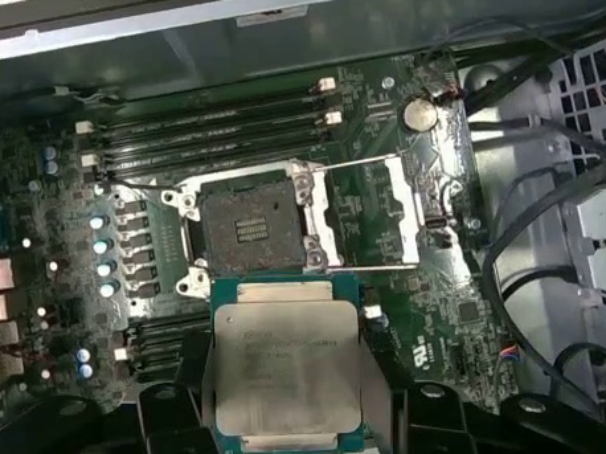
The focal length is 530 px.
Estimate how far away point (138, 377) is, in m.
0.312
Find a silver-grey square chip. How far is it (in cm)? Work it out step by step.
Location: (286, 355)
Endpoints: (285, 302), (289, 434)
Apparent size = √((289 - 285)² + (434 - 302)²) = 132 px
Physical size ≈ 3.9 cm
Depth = focal length × physical size / apparent size = 530 × 3.9 / 132 = 15.7 cm
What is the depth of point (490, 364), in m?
0.314
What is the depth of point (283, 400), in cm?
15.3
